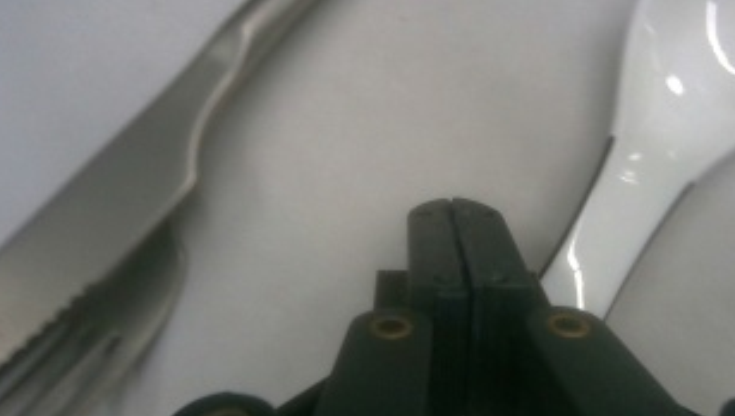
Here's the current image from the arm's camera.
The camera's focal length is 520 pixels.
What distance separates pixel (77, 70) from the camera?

The camera is 137 mm from pixel (77, 70).

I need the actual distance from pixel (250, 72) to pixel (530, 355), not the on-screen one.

I get 88 mm.

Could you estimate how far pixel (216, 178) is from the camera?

Around 124 mm.

